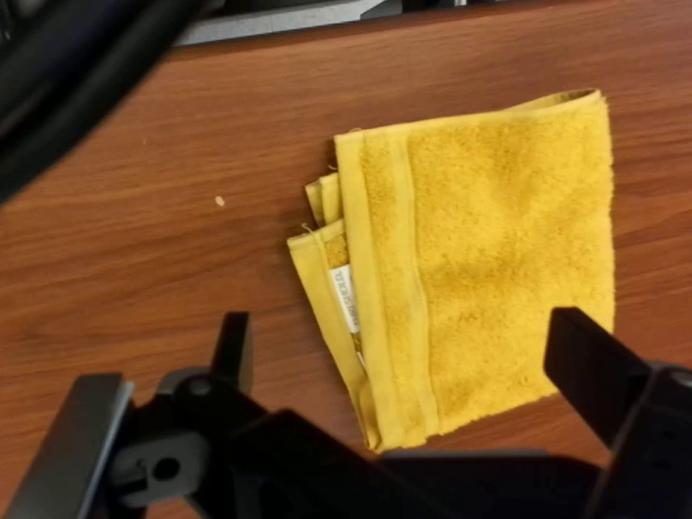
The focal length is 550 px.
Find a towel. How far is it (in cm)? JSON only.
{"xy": [460, 241], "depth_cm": 33.1}
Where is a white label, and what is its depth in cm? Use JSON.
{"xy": [341, 275], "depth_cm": 32.1}
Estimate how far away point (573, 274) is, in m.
0.355
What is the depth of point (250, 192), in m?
0.313
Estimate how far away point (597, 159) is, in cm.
33.4
